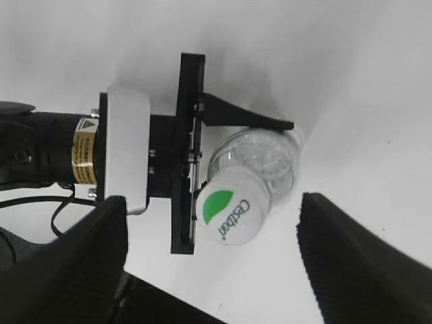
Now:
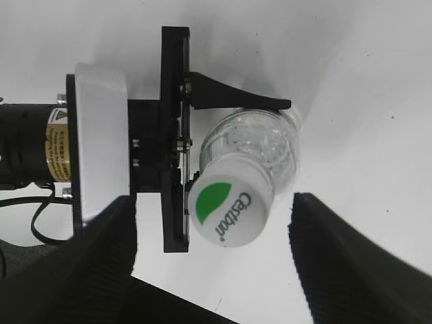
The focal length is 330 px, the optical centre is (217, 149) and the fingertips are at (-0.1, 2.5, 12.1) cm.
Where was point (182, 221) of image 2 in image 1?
[189, 226]
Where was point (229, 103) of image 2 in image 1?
[238, 122]
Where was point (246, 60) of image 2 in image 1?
[255, 84]
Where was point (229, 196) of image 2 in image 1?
[231, 202]
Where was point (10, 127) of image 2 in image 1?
[41, 132]
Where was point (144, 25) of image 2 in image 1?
[164, 51]
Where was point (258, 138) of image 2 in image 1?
[262, 154]
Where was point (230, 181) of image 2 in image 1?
[233, 190]
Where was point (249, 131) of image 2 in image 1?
[254, 148]
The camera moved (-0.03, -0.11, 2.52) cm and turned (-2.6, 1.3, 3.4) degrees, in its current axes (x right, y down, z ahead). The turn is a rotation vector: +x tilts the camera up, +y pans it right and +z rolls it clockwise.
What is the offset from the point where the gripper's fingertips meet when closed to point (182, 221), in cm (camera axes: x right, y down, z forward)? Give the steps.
Match in image 1: (189, 226)
Lens distortion: small
Corrected for the turn = (189, 226) rotated by (2.6, -1.3, -3.4) degrees = (186, 212)
Shift in y = 212 - 221 = -9 px, too small to triangulate
Depth by eye ≈ 24.7 cm
Right of the camera = (x - centre x) · depth / focal length = (182 - 217) · 24.7 / 330 = -2.6 cm
Down from the camera = (y - centre y) · depth / focal length = (221 - 149) · 24.7 / 330 = 5.4 cm
From the fingertips = (right, down, depth) - fingertips = (-2.6, 5.4, 24.7) - (-0.1, 2.5, 12.1) = (-2.5, 2.9, 12.6) cm
Would closing now pinch that exact spot? no
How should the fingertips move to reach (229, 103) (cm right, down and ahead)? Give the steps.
Match in image 1: (238, 122)
Lens distortion: small
Corrected for the turn = (238, 122) rotated by (2.6, -1.3, -3.4) degrees = (228, 106)
Shift in y = 106 - 103 = 3 px, too small to triangulate
Depth by eye ≈ 22.4 cm
Right of the camera = (x - centre x) · depth / focal length = (229 - 217) · 22.4 / 330 = 0.8 cm
Down from the camera = (y - centre y) · depth / focal length = (103 - 149) · 22.4 / 330 = -3.1 cm
From the fingertips = (right, down, depth) - fingertips = (0.8, -3.1, 22.4) - (-0.1, 2.5, 12.1) = (0.9, -5.6, 10.3) cm
Would closing now pinch that exact spot? no
